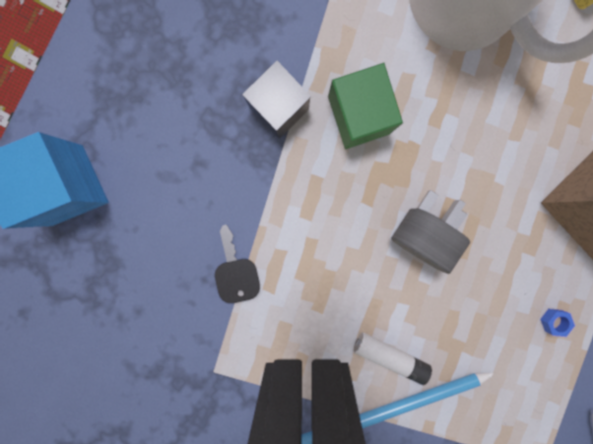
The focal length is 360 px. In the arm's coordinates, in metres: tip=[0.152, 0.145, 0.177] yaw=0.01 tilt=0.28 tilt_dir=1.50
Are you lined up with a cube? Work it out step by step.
Cube: pixel (278, 99)
Going straight down, the gripper lands at: (302, 288)
Offset right in the image: about -0.015 m
Offset up in the image: about 0.111 m
Image right, in the arm's axes = (cos(yaw), sin(yaw)) = (cos(0.01), sin(0.01)) = (1.000, 0.010)
Image up, in the arm's axes = (-sin(yaw), cos(yaw)) = (-0.010, 1.000)
Move = offset right * image right + offset up * image up = -0.015 * (1.000, 0.010) + 0.111 * (-0.010, 1.000) = (-0.016, 0.111) m
New position = tip + move = (0.152, 0.145) + (-0.016, 0.111) = (0.136, 0.256) m
Length of the move = sqrt((-0.016)^2 + 0.111^2) = 0.112 m
Lined up (within 0.02 m)? 0.112 >= 0.02, so no
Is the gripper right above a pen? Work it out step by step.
Pen: pixel (414, 402)
Going straight down, the gripper lands at: (302, 288)
Offset right in the image: about 0.072 m
Offset up in the image: about -0.074 m
Image right, in the arm's axes = (cos(yaw), sin(yaw)) = (cos(0.01), sin(0.01)) = (1.000, 0.010)
Image up, in the arm's axes = (-sin(yaw), cos(yaw)) = (-0.010, 1.000)
Move = offset right * image right + offset up * image up = 0.072 * (1.000, 0.010) + (-0.074) * (-0.010, 1.000) = (0.073, -0.073) m
New position = tip + move = (0.152, 0.145) + (0.073, -0.073) = (0.225, 0.072) m
Length of the move = sqrt(0.073^2 + (-0.073)^2) = 0.103 m
Lined up (within 0.02 m)? 0.103 >= 0.02, so no
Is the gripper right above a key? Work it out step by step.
Key: pixel (235, 274)
Going straight down, the gripper lands at: (302, 288)
Offset right in the image: about -0.043 m
Offset up in the image: about 0.009 m
Image right, in the arm's axes = (cos(yaw), sin(yaw)) = (cos(0.01), sin(0.01)) = (1.000, 0.010)
Image up, in the arm's axes = (-sin(yaw), cos(yaw)) = (-0.010, 1.000)
Move = offset right * image right + offset up * image up = -0.043 * (1.000, 0.010) + 0.009 * (-0.010, 1.000) = (-0.043, 0.009) m
New position = tip + move = (0.152, 0.145) + (-0.043, 0.009) = (0.109, 0.154) m
Length of the move = sqrt((-0.043)^2 + 0.009^2) = 0.044 m
Lined up (within 0.02 m)? 0.044 >= 0.02, so no
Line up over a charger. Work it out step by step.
Charger: pixel (433, 234)
Going straight down, the gripper lands at: (302, 288)
Offset right in the image: about 0.072 m
Offset up in the image: about 0.037 m
Image right, in the arm's axes = (cos(yaw), sin(yaw)) = (cos(0.01), sin(0.01)) = (1.000, 0.010)
Image up, in the arm's axes = (-sin(yaw), cos(yaw)) = (-0.010, 1.000)
Move = offset right * image right + offset up * image up = 0.072 * (1.000, 0.010) + 0.037 * (-0.010, 1.000) = (0.072, 0.038) m
New position = tip + move = (0.152, 0.145) + (0.072, 0.038) = (0.224, 0.183) m
Length of the move = sqrt(0.072^2 + 0.038^2) = 0.081 m
Lined up already (within 0.02 m)? 0.081 >= 0.02, so no
